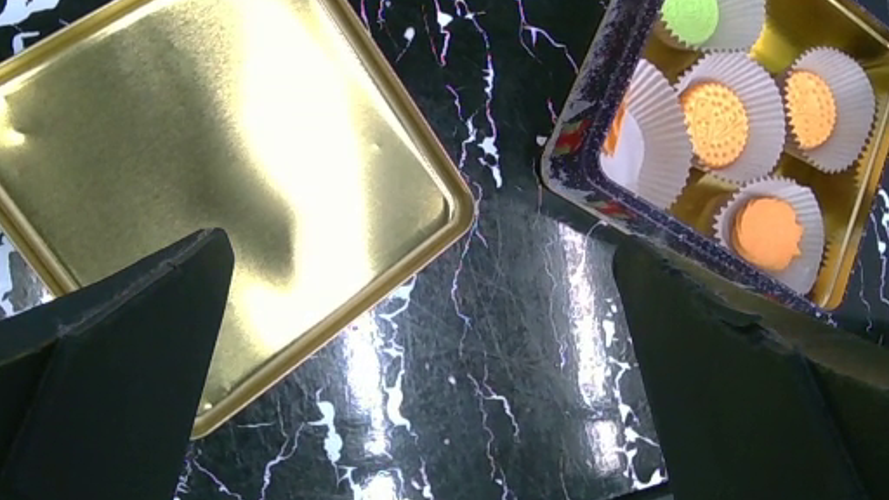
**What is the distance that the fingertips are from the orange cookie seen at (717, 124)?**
Approximately 286 millimeters.

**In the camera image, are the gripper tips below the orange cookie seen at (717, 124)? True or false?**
True.

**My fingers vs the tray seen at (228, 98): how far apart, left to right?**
Left 94 millimeters.

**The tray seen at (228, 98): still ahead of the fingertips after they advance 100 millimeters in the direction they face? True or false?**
True.

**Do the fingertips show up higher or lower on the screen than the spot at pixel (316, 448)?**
Higher.

